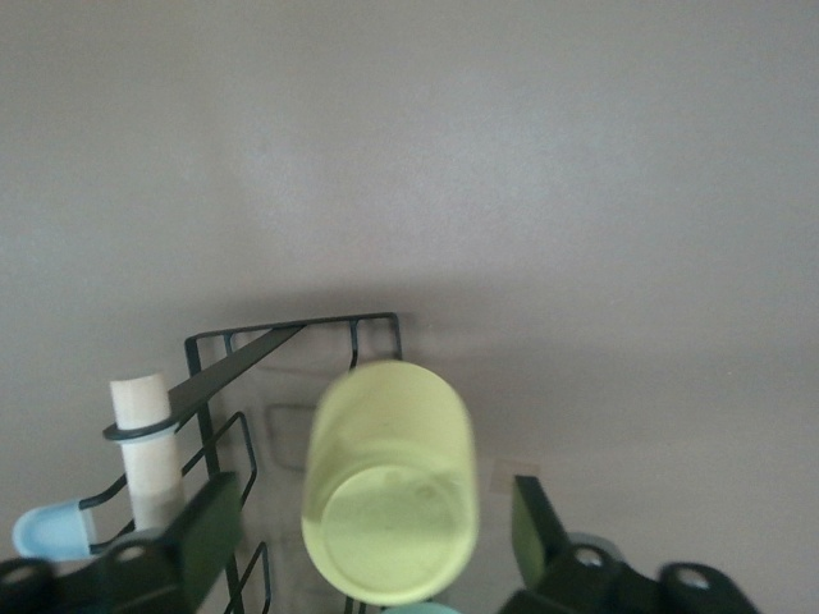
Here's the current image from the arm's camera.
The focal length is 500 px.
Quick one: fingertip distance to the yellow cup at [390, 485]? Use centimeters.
1.2 centimeters

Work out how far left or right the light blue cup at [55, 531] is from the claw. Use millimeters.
102 millimeters to the left

